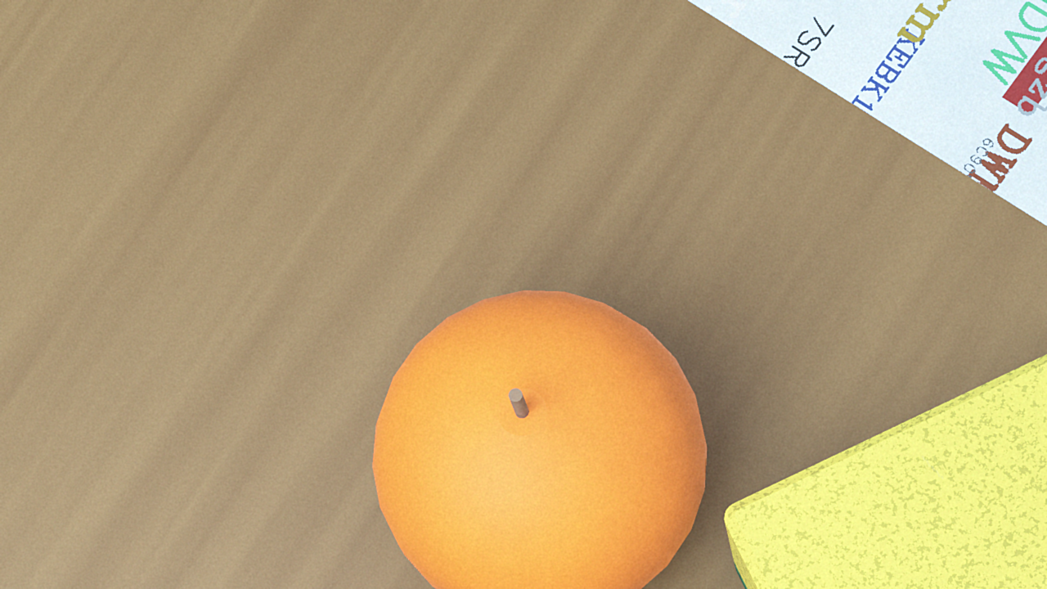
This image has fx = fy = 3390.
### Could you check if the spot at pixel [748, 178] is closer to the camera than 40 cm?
No

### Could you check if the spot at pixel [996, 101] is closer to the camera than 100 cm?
Yes

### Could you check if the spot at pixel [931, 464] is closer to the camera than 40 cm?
No

